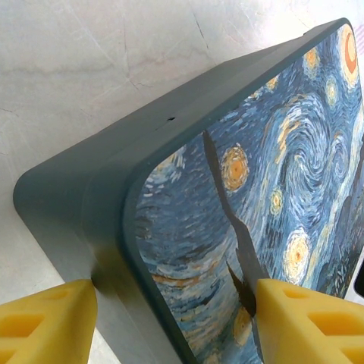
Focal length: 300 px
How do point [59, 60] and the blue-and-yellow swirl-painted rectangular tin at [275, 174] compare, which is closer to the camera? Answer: The blue-and-yellow swirl-painted rectangular tin at [275, 174]
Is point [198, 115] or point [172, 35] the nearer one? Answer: Point [198, 115]
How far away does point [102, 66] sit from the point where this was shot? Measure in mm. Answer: 137 millimeters
